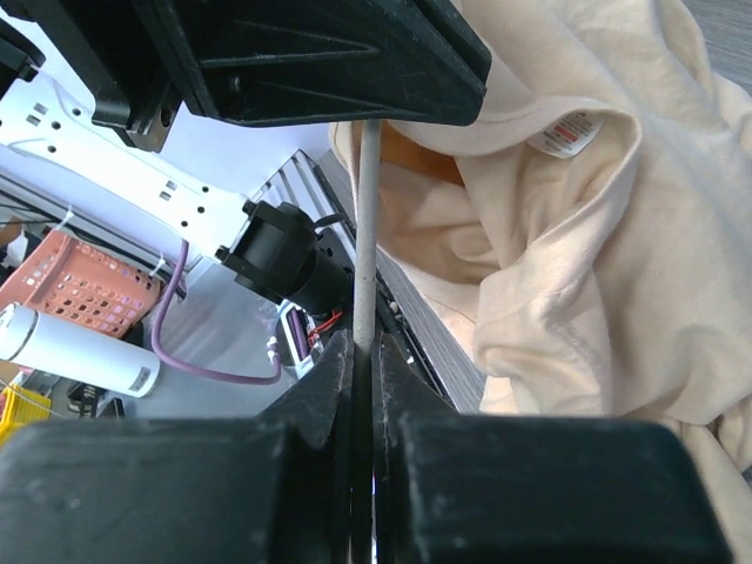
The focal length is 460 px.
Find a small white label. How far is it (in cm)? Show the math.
Position in the image: (562, 141)
Endpoints: (561, 120), (579, 152)
Span in the image = sqrt((579 - 561)**2 + (152 - 120)**2) = 37 px
Physical span ~ 1.5 cm
Depth = focal length * physical span / span in the image = 460 * 1.5 / 37 = 18.6 cm
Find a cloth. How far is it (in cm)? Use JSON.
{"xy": [583, 269], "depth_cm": 18.2}
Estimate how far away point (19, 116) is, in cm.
33.5
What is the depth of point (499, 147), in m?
0.182
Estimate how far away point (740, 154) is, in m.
0.251
